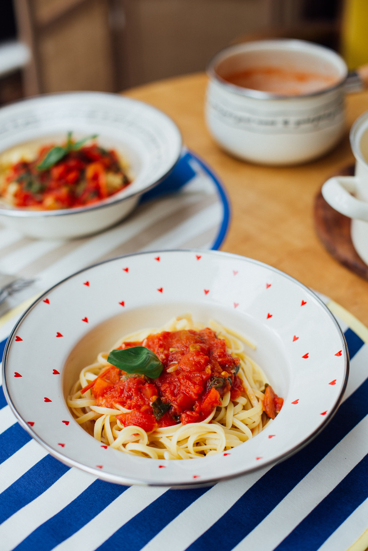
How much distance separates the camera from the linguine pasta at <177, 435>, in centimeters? Looks like 53.4 centimeters.
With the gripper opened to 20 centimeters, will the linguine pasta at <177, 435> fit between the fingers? yes
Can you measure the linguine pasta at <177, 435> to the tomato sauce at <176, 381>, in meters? approx 0.037 meters
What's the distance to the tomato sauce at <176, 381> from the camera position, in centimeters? The camera is 54.4 centimeters from the tomato sauce at <176, 381>.
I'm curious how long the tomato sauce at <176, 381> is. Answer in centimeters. Approximately 10.4 centimeters.
